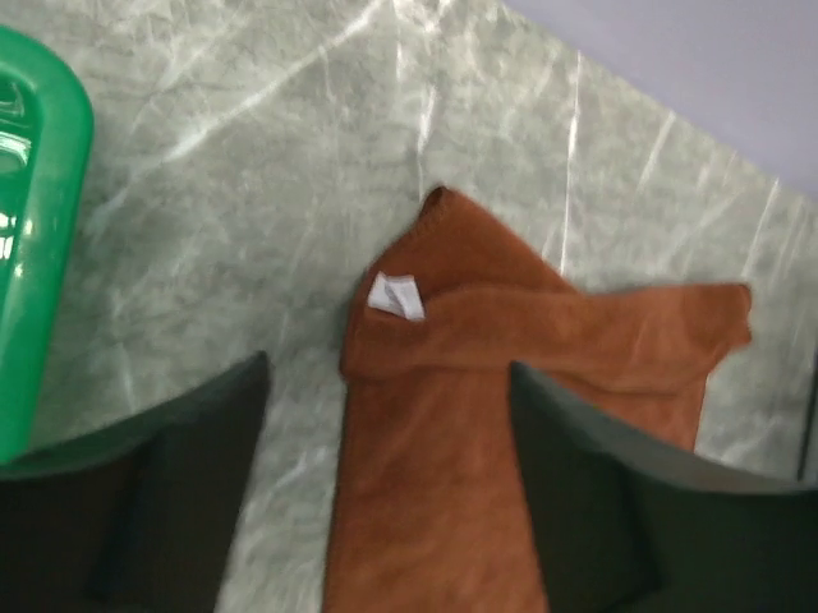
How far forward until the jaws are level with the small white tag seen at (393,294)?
2.9 in
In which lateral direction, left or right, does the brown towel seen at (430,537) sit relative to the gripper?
right
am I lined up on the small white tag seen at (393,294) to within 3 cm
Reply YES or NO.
NO
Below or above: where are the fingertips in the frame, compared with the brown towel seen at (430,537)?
above
